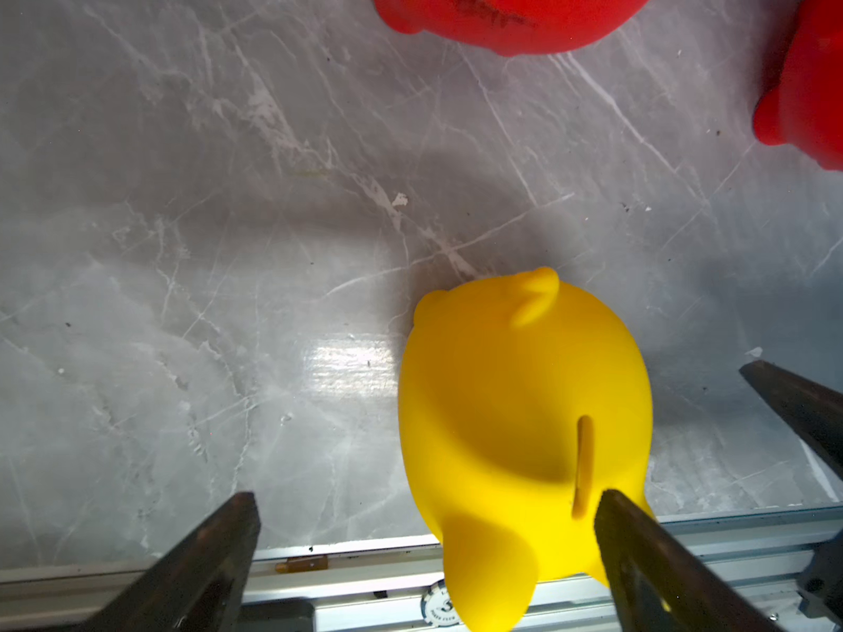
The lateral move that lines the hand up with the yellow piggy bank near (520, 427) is 0.027 metres right.
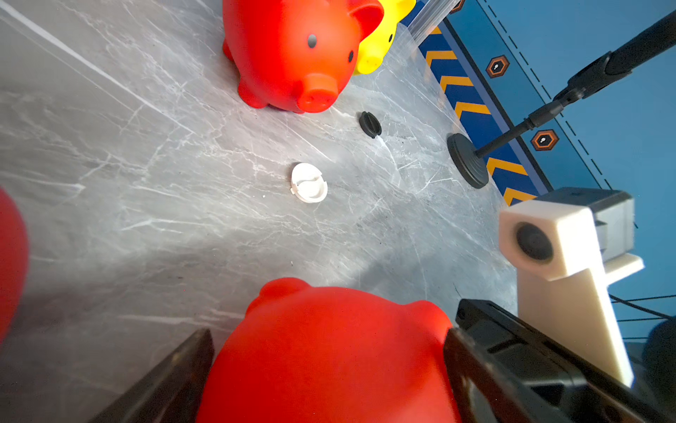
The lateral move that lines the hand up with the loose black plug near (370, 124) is 0.053 metres right.
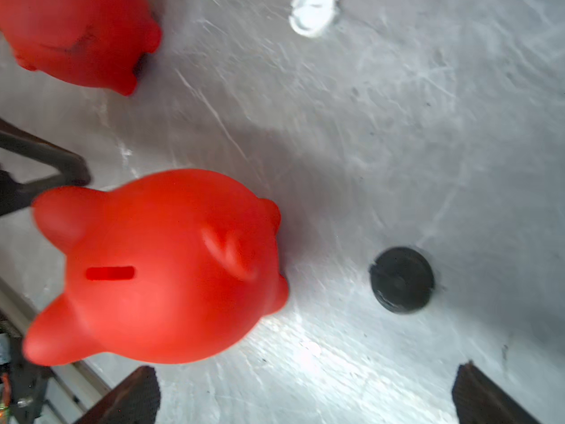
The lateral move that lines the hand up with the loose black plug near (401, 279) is 0.052 metres right.
